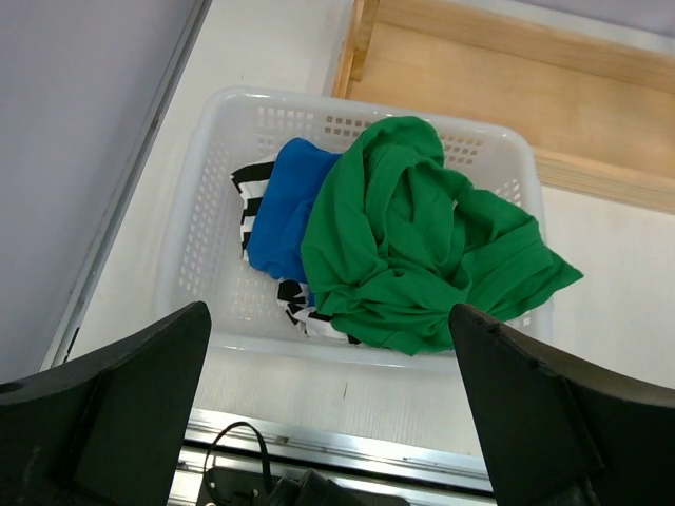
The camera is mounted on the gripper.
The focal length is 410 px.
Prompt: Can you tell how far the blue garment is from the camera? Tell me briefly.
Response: Estimated at 43.5 cm.

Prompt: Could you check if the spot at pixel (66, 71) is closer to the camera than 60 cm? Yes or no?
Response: Yes.

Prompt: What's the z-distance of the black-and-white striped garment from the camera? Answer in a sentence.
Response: I'd estimate 43.6 cm.

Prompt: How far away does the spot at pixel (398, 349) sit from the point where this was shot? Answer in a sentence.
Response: I'd estimate 34.7 cm.

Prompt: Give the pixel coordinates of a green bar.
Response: I can't tell, because I don't see any green bar.

